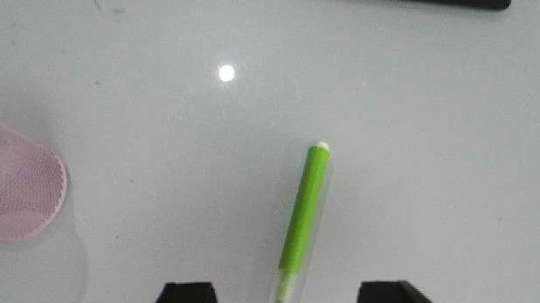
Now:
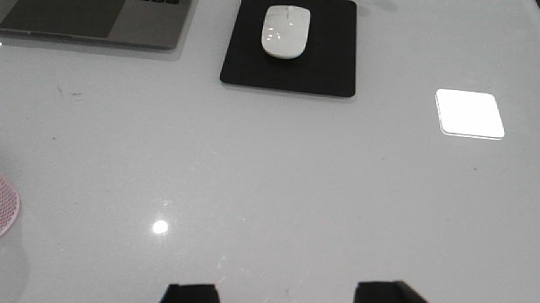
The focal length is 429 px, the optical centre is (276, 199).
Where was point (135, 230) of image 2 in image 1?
[204, 222]
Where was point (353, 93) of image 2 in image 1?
[507, 4]
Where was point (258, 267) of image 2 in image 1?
[353, 284]
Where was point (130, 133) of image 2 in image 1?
[190, 75]
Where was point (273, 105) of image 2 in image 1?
[385, 25]
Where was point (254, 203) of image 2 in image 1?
[351, 189]
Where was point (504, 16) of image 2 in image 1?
out of view
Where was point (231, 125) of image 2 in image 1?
[324, 61]
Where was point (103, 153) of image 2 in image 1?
[159, 106]
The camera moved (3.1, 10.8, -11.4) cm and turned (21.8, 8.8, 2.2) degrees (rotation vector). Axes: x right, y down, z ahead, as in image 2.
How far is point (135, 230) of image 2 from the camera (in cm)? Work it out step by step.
Match in image 1: (204, 222)
Lens distortion: small
Corrected for the turn = (204, 222) rotated by (-21.8, -8.8, -2.2) degrees = (126, 408)
Parallax in y = 408 - 230 = 178 px
Pixels from centre = 408 - 199 = 209 px
Depth = (focal length * move down - pixels from centre * move ahead) / parallax = (429 * 10.8 - 209 * (-11.4)) / 178 = (4633.2 - (-2382.6)) / 178 = 7015.8 / 178 = 39.4 cm
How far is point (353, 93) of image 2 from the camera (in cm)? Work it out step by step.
Match in image 1: (507, 4)
Lens distortion: small
Corrected for the turn = (507, 4) rotated by (-21.8, -8.8, -2.2) degrees = (408, 179)
Parallax in y = 179 - 93 = 86 px
Pixels from centre = 179 - 199 = -20 px
Depth = (focal length * move down - pixels from centre * move ahead) / parallax = (429 * 10.8 - (-20) * (-11.4)) / 86 = (4633.2 - 228) / 86 = 4405.2 / 86 = 51.2 cm
